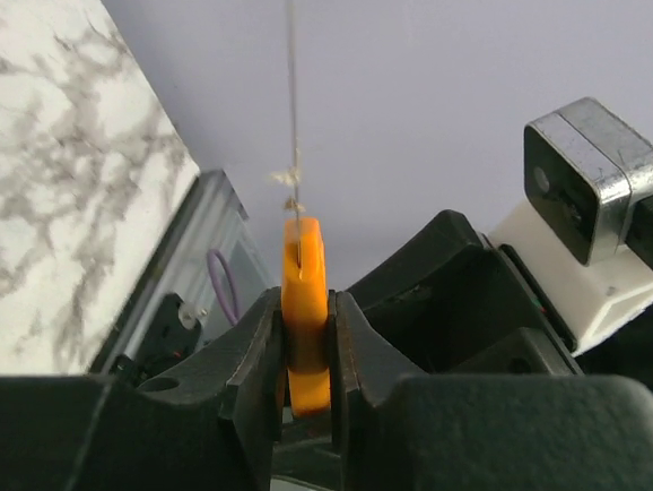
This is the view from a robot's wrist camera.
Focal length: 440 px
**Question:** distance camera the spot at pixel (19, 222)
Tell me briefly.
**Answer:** I'd estimate 325 mm.

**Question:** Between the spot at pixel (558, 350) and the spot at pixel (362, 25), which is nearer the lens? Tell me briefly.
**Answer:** The spot at pixel (558, 350) is closest.

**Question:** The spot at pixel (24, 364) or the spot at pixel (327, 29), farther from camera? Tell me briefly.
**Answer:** It would be the spot at pixel (327, 29).

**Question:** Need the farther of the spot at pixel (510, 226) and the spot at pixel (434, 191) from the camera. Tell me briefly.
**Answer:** The spot at pixel (434, 191) is the farther one.

